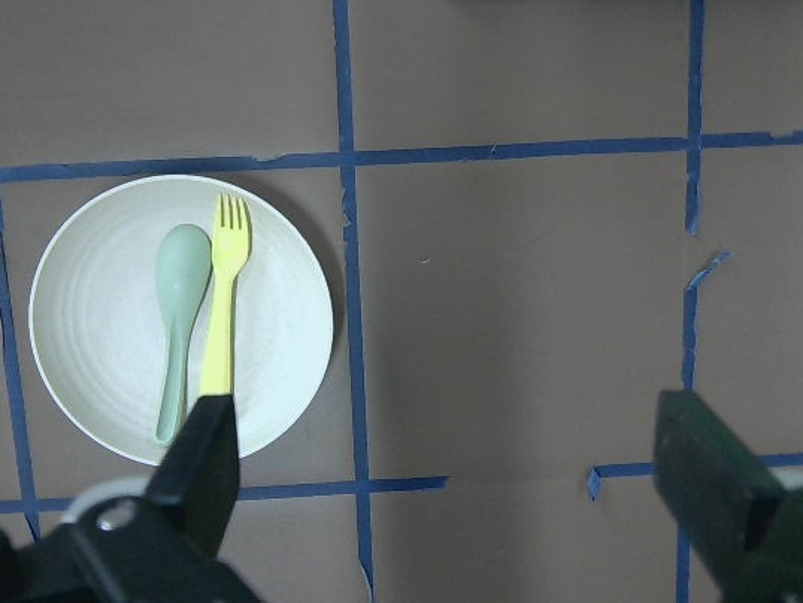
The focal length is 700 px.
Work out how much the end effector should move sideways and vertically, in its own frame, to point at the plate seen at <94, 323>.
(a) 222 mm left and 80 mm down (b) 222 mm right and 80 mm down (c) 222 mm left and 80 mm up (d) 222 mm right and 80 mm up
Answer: a
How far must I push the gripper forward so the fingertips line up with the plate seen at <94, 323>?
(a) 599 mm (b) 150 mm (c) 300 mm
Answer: c
